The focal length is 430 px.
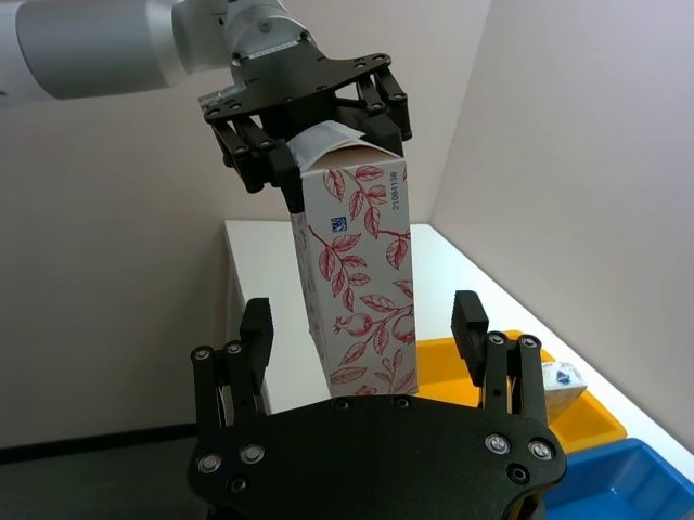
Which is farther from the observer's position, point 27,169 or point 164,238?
point 164,238

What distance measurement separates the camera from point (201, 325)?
1.00 meters

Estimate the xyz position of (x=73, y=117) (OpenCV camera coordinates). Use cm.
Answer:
(-46.5, -23.6, 71.2)

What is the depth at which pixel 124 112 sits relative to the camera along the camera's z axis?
0.73 m

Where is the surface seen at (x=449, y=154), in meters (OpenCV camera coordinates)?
(0.231, -0.237, 0.977)

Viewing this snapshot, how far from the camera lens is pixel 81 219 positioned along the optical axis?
0.80m

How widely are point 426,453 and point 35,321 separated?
1.02 meters

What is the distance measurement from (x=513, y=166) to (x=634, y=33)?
27.2cm

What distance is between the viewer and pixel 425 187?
3.291 feet

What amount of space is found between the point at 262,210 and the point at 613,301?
0.66 meters

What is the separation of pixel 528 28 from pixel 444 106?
8.64 inches

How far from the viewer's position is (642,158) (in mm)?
573

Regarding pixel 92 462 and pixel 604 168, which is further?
pixel 92 462

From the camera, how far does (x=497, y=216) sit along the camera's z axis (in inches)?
33.35

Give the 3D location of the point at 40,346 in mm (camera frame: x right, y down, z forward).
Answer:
(-657, 189, 899)

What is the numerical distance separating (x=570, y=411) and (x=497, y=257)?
0.39 metres

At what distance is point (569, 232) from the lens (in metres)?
0.69

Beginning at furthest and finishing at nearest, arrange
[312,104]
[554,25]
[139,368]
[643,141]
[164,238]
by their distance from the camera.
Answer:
[139,368] > [164,238] > [554,25] > [643,141] > [312,104]

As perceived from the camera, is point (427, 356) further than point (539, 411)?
Yes

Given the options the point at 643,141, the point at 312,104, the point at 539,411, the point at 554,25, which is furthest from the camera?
the point at 554,25

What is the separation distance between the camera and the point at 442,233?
1.03m

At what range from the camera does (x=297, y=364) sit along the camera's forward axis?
55.8 cm
